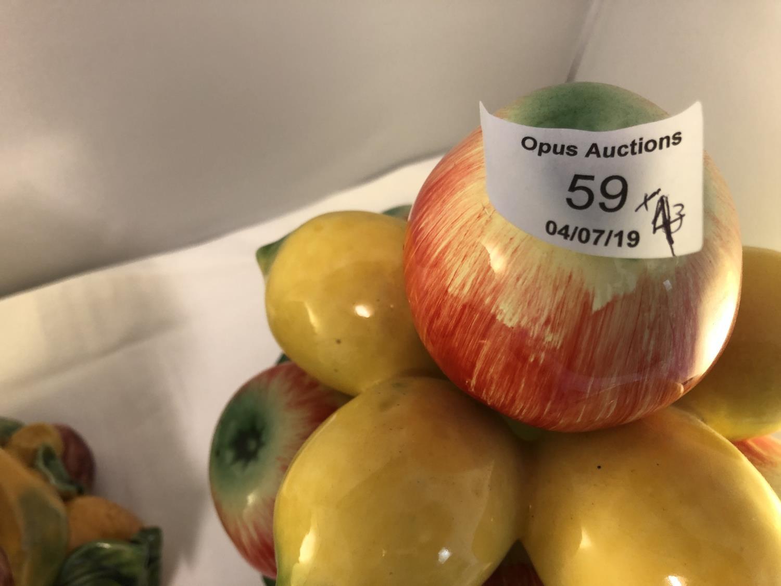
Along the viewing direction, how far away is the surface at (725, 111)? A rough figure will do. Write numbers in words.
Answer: twelve inches
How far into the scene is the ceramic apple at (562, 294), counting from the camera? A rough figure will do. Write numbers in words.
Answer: six inches
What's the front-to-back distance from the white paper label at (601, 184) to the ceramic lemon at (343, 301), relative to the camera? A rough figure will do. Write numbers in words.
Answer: two inches
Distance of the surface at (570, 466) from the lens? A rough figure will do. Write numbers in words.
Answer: seven inches
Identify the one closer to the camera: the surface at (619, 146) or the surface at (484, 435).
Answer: the surface at (619, 146)
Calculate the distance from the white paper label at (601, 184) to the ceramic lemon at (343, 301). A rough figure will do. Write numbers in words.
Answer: three inches
